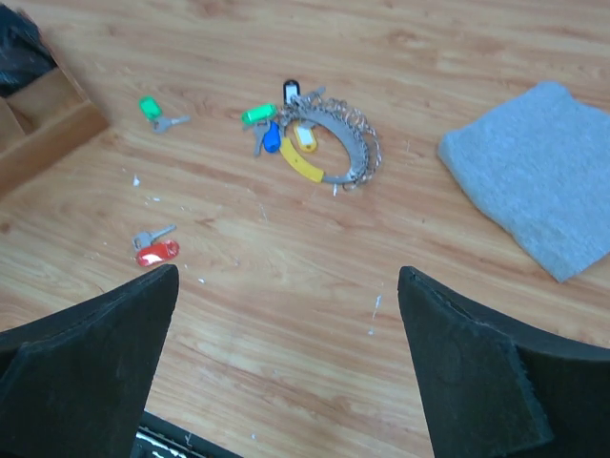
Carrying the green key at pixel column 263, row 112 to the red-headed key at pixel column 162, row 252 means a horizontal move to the left in the frame.
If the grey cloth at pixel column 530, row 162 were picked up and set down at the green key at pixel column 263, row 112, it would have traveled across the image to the left.
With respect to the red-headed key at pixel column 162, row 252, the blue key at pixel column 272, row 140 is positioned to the right in the frame.
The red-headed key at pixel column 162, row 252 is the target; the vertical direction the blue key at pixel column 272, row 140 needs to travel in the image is down.
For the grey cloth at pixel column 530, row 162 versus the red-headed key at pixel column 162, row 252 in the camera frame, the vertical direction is up.
